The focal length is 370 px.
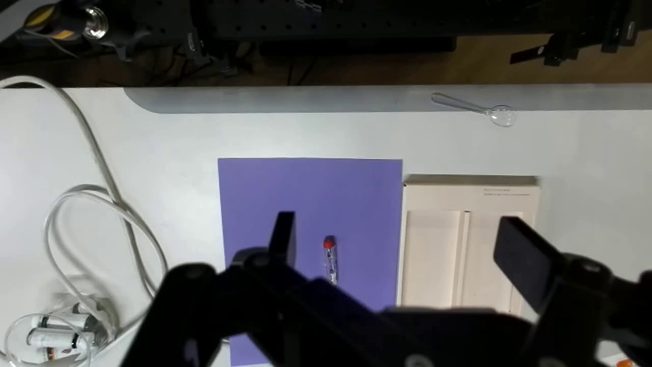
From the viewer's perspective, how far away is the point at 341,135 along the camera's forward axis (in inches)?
20.15

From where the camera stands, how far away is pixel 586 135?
511 millimetres

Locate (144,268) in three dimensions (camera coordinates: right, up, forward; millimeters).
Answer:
(-276, -125, 561)

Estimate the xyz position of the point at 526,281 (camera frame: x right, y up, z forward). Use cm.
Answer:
(7.2, -3.5, 13.6)

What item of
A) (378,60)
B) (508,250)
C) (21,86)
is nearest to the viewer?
(508,250)

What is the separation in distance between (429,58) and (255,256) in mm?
1198

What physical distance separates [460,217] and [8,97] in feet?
2.099

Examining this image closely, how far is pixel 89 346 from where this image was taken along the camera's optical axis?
20.54 inches

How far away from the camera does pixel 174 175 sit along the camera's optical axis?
1.727 feet

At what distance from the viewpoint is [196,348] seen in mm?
88

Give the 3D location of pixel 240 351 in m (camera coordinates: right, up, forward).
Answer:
(-0.138, -0.263, 0.592)

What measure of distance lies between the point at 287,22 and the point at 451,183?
300 mm

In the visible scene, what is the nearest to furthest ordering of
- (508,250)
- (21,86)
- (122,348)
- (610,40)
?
(508,250) → (610,40) → (21,86) → (122,348)

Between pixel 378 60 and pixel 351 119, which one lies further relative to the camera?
pixel 378 60

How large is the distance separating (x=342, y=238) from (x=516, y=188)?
0.248 meters

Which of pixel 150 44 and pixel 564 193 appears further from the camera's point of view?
pixel 564 193

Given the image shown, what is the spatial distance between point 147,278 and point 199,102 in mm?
278

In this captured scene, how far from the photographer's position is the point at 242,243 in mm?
550

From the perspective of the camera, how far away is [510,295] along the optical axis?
56.3 cm

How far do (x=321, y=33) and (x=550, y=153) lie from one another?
1.153 ft

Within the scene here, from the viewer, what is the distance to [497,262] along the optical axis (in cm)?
16.1

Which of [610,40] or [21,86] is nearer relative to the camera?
[610,40]

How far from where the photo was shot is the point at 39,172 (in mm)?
525
